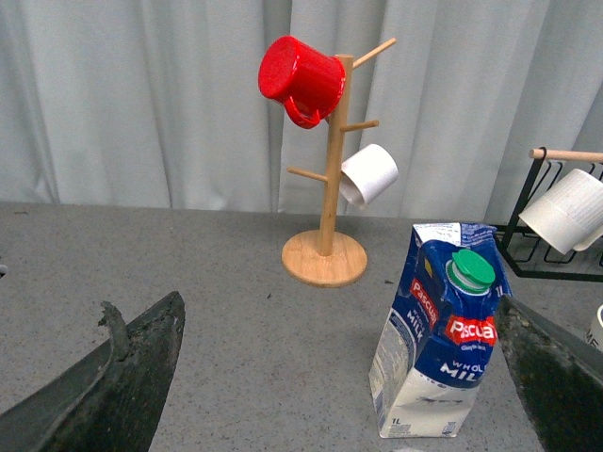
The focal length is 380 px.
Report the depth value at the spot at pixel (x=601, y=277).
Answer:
57.4cm
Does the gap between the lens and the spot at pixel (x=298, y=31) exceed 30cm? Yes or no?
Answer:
Yes
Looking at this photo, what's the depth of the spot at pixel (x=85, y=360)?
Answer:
7.0cm
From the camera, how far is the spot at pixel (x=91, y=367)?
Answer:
6.8cm
